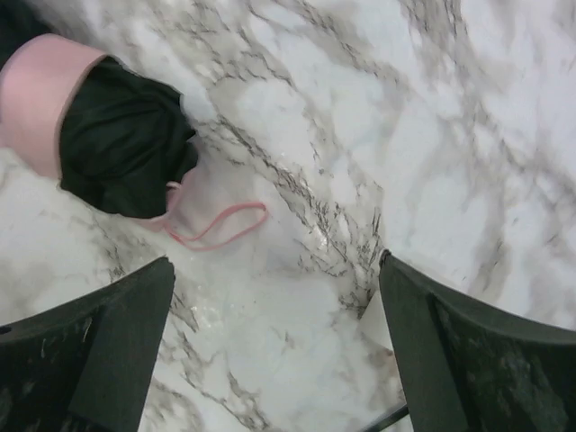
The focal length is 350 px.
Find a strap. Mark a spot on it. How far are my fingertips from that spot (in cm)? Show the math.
Where the fingertips would meet: pixel (276, 264), depth: about 14.9 cm
Strap: pixel (247, 206), depth: about 24.1 cm
Forward = object depth - fingertip depth = 24.1 - 14.9 = 9.2 cm
Right of the fingertips: about -2.4 cm
Down from the fingertips: about -2.7 cm
Distance = sqrt(forward^2 + right^2 + down^2) = sqrt(9.2^2 + (-2.4)^2 + (-2.7)^2) = 9.9 cm
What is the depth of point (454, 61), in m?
0.25
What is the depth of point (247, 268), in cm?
24.7
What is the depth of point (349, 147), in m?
0.25
